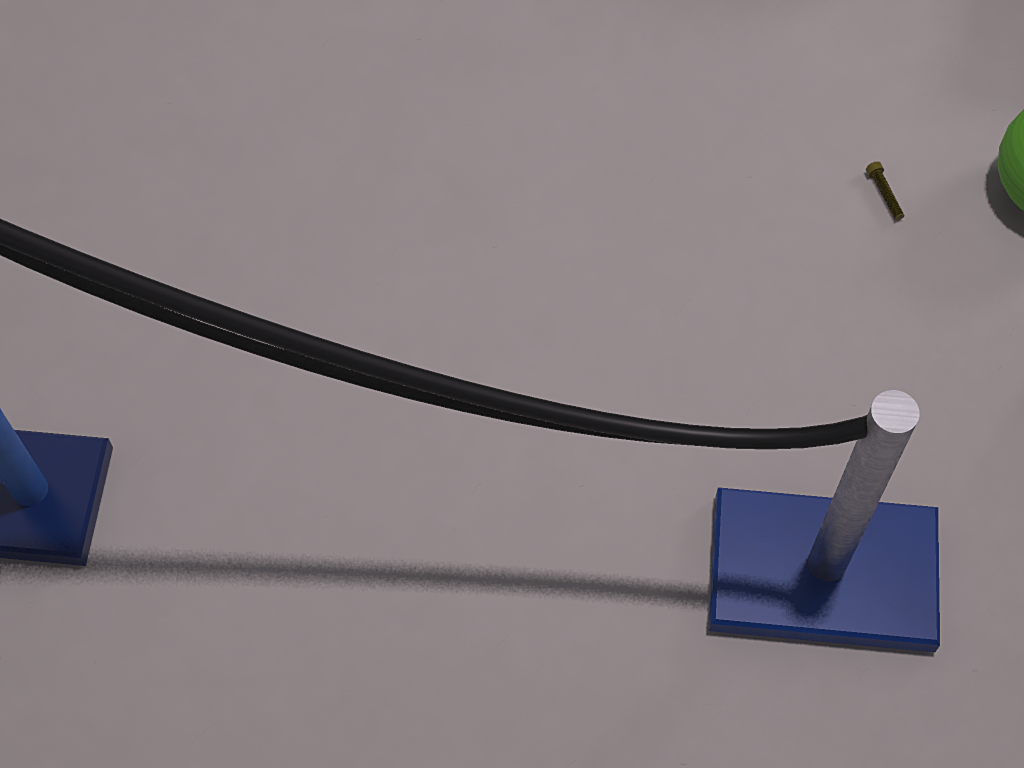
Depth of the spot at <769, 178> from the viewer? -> It's 94.4 cm away.
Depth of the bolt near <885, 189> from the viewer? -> Roughly 93.2 cm from the viewpoint.
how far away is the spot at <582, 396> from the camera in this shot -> The spot at <582, 396> sits about 88.3 cm away.
